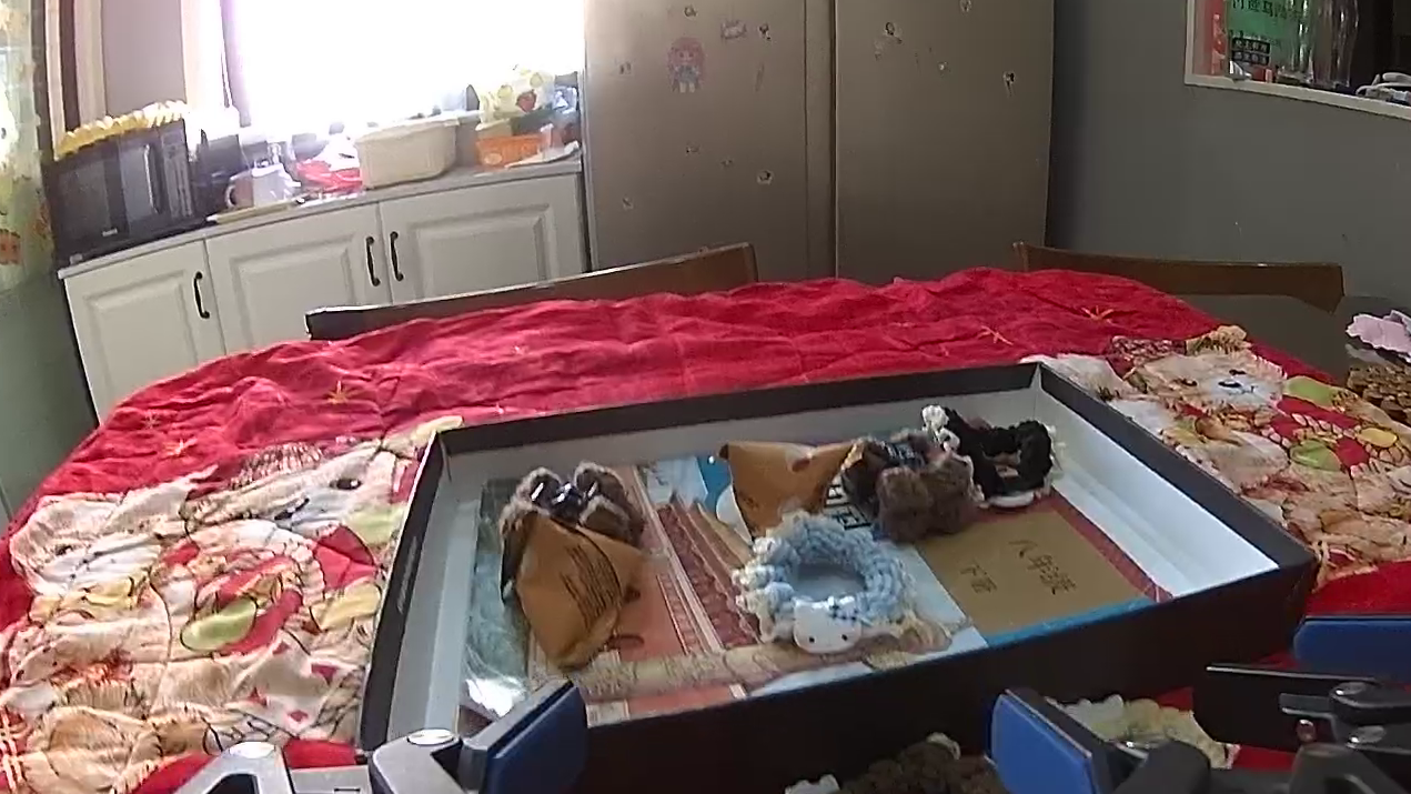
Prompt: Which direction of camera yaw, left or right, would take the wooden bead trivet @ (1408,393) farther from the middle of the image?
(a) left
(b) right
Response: (a)

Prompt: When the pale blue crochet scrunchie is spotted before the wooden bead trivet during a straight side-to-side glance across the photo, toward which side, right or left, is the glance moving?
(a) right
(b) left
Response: (a)

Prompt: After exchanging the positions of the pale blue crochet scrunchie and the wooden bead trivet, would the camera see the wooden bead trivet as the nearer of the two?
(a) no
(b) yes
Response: (b)

